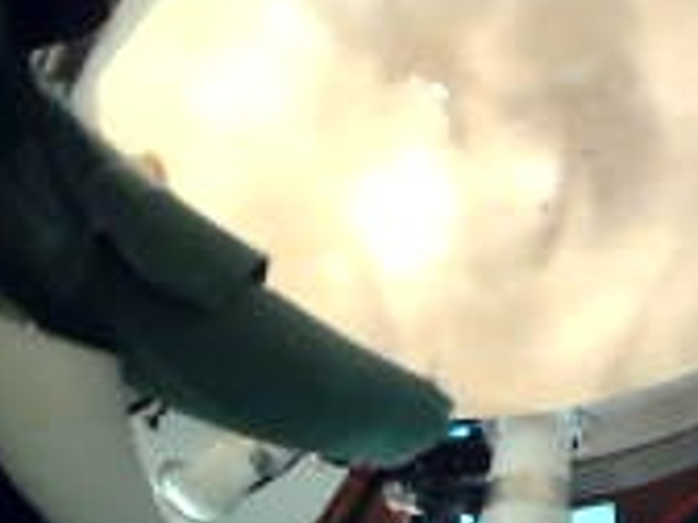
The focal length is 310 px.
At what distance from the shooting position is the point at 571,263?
0.870 feet

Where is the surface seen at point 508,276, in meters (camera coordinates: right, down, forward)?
(0.158, 0.024, 0.303)

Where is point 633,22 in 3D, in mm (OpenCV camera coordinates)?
(252, -194, 141)

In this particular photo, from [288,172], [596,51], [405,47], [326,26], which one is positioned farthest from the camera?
[288,172]

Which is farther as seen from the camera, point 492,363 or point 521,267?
point 492,363

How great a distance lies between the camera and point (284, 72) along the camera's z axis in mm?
360

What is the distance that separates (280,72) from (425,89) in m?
0.206

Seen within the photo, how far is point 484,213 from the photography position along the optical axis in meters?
0.291

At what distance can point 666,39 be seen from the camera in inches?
5.10

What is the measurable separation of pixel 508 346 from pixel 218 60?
56.1 centimetres

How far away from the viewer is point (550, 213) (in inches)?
10.13

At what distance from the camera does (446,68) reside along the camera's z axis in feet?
0.834

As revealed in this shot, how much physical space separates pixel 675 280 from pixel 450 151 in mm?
274

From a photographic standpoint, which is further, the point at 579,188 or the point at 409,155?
the point at 409,155

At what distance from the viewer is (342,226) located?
1.268 feet

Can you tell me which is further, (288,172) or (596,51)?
(288,172)

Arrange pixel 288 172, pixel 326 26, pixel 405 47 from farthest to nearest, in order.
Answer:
pixel 288 172 → pixel 326 26 → pixel 405 47

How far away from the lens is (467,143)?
0.273 metres

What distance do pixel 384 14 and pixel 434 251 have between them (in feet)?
0.882

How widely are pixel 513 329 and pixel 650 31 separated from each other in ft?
1.125

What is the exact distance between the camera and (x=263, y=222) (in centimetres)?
45.9

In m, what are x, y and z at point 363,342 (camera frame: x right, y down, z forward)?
(0.016, 0.107, 0.438)

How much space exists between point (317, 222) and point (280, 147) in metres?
0.108
